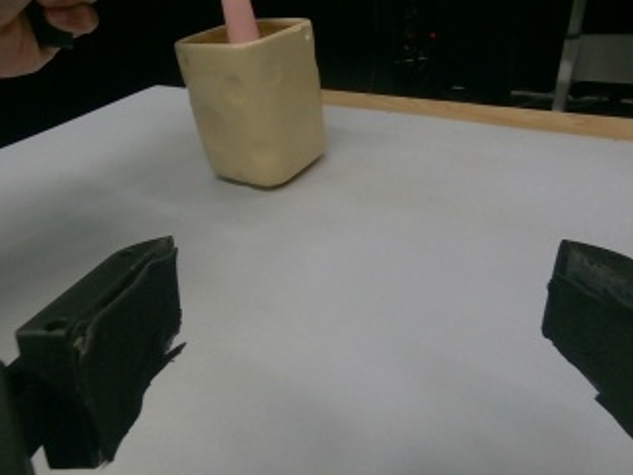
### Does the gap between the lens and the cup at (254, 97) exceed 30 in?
Nope.

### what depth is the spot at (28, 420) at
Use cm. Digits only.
6.3

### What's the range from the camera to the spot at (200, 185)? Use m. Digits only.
0.368

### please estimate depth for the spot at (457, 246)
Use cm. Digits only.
25.8

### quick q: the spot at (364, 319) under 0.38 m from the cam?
Yep.

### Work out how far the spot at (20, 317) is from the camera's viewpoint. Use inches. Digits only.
10.1

